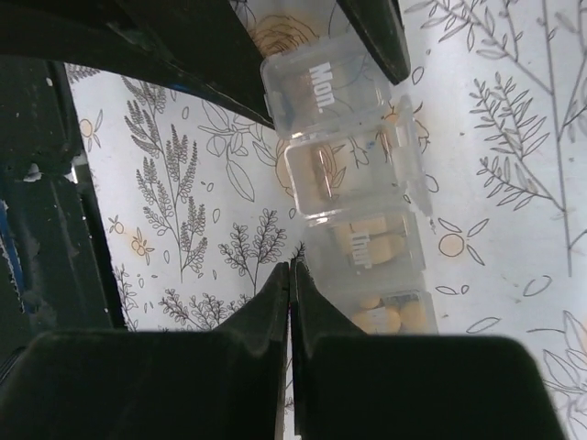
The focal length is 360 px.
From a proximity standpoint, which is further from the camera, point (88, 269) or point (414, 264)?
point (88, 269)

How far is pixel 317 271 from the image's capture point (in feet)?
0.520

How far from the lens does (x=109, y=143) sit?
0.575 feet

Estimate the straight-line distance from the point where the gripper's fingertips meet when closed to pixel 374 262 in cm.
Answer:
3.5

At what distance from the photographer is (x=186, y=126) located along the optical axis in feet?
0.529

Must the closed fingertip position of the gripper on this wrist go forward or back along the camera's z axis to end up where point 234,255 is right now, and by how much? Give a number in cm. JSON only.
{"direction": "forward", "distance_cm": 1.9}

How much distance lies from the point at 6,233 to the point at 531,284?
27.1cm

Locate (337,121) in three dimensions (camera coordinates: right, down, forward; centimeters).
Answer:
(1.6, -3.9, 13.7)

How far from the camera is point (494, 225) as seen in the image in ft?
0.434

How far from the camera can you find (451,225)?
0.137m

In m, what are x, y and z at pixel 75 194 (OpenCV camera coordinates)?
(-0.118, -0.016, 0.194)

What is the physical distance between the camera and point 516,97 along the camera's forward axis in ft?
0.400

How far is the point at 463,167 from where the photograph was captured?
0.131 metres

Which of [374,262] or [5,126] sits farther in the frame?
[5,126]

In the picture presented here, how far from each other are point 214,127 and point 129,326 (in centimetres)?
12.0

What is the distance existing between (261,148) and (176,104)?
4.5cm

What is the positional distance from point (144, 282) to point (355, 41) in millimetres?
151

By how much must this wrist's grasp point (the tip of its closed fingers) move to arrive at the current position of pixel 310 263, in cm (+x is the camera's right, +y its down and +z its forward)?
(0.9, -0.2, 0.9)

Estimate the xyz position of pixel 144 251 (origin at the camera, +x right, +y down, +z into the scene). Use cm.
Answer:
(-7.6, 1.4, 18.3)

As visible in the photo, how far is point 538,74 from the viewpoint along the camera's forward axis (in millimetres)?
119

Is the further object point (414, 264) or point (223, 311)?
point (223, 311)

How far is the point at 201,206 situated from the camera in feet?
0.550

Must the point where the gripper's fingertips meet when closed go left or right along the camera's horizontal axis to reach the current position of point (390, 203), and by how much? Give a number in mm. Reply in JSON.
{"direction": "right", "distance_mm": 39}

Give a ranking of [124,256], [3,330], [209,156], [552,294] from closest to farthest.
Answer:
[552,294] → [209,156] → [124,256] → [3,330]

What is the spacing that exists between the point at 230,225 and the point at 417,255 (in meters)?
0.082

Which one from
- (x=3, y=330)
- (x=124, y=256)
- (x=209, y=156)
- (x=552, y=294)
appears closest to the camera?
(x=552, y=294)

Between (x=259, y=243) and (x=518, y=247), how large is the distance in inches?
4.07
